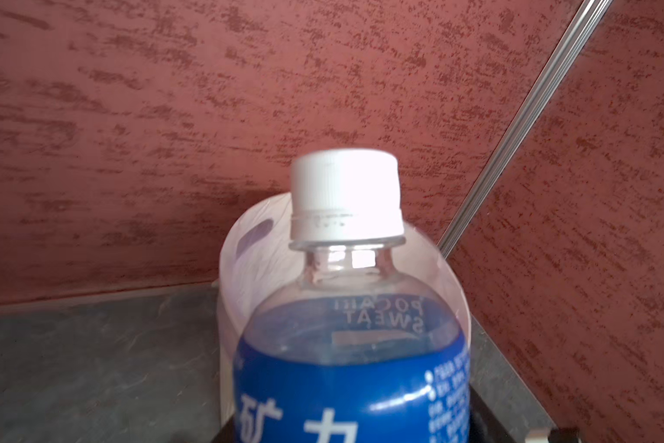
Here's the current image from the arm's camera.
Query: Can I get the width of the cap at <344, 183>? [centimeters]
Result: 2.9 cm
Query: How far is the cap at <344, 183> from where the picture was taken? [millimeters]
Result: 74 mm
